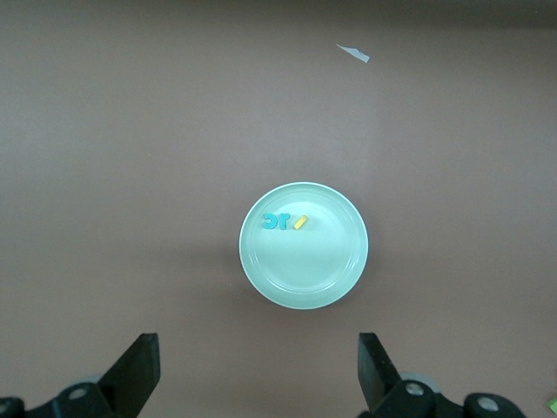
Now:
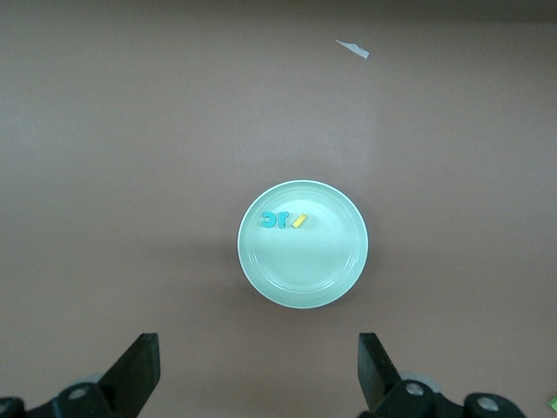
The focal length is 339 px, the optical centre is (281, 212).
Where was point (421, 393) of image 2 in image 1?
on the gripper
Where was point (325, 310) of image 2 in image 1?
[325, 311]
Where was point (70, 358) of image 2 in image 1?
[72, 358]
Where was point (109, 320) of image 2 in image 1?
[111, 321]
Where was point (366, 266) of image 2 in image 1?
[366, 268]
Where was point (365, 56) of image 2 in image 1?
[365, 60]
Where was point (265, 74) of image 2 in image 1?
[267, 77]
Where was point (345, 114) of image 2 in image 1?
[345, 117]
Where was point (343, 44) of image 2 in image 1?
[344, 49]
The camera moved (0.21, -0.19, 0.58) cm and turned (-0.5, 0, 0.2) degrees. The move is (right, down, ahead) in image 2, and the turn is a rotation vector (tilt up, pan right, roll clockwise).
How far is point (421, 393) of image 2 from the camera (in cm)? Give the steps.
In image 1: it moves with the camera, so can't triangulate
Estimated depth ~ 10.1 cm
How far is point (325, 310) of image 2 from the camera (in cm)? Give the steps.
In image 1: (325, 311)
Lens distortion: small
Without the rotation = (325, 311) rotated by (0.5, 0, -0.2) degrees = (325, 308)
Parallax in y = 308 - 310 = -2 px, too small to triangulate
Estimated depth ~ 54.5 cm
